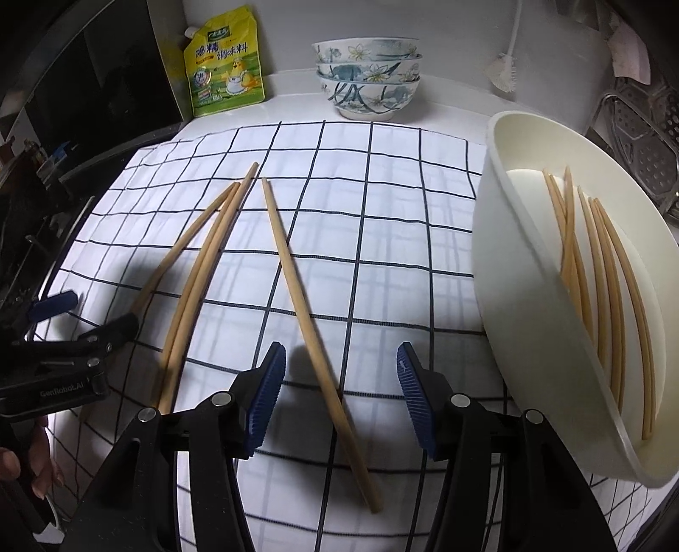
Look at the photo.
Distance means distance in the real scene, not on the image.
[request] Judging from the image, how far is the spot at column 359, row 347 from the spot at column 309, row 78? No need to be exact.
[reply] 0.38 m
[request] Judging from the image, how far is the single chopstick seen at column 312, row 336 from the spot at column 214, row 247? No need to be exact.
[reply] 0.10 m
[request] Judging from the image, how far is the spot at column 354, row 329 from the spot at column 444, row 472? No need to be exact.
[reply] 0.09 m
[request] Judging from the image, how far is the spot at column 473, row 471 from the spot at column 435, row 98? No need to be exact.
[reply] 0.43 m
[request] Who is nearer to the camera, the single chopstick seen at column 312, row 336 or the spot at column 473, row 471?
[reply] the spot at column 473, row 471
